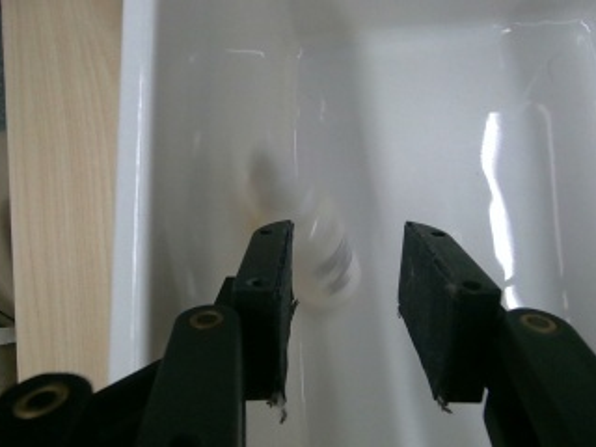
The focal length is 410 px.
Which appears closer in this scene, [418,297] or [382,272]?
[418,297]

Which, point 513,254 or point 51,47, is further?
point 51,47

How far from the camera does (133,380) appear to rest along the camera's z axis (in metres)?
0.06

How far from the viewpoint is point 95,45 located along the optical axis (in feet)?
0.77

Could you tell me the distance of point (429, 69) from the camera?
0.659ft

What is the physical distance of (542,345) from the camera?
62 mm

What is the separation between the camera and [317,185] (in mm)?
201

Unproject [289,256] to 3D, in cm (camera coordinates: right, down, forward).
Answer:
(-0.2, 0.7, 9.3)

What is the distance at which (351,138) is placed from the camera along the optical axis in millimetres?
202

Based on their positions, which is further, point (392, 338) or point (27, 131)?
point (27, 131)

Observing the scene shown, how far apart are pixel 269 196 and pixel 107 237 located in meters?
0.09

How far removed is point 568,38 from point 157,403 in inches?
9.18

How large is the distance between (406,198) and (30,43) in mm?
235

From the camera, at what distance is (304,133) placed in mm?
206

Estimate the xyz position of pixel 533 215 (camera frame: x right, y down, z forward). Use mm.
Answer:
(110, -4, 185)

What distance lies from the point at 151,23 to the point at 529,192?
0.575ft

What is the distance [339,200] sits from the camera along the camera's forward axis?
0.652ft

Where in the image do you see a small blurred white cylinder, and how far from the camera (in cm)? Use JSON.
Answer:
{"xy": [323, 256], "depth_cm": 19.5}
